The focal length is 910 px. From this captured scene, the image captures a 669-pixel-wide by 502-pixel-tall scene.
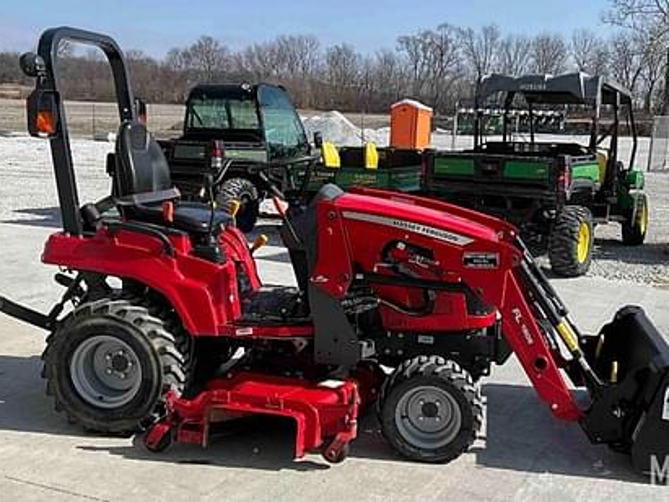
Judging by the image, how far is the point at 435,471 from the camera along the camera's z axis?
429cm

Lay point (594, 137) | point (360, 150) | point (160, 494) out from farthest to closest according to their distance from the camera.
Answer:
point (360, 150) → point (594, 137) → point (160, 494)

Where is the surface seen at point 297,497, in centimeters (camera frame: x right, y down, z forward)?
(-16, 109, 403)

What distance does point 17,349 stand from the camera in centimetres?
628

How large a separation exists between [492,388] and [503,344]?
112 cm

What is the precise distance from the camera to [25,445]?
4.61 metres

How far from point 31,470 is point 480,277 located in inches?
90.6

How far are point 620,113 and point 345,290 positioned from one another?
8.00 meters

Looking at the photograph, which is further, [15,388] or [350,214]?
[15,388]

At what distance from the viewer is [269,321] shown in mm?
4665

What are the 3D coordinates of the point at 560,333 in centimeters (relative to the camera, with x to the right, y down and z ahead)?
(114, 41, 452)

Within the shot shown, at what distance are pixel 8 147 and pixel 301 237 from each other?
25.3 metres

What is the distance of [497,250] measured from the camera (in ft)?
14.3

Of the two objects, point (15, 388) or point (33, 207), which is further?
point (33, 207)

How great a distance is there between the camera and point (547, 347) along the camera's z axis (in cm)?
438

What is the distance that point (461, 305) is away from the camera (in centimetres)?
452

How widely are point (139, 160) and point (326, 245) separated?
50.1 inches

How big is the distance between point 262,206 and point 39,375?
30.6ft

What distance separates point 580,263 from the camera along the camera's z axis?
363 inches

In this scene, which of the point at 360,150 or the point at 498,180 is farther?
the point at 360,150

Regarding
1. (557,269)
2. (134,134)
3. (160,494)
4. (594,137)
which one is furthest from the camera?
(594,137)

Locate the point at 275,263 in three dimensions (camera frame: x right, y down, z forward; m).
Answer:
(-0.62, 0.13, 9.70)

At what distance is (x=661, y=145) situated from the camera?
2885 centimetres
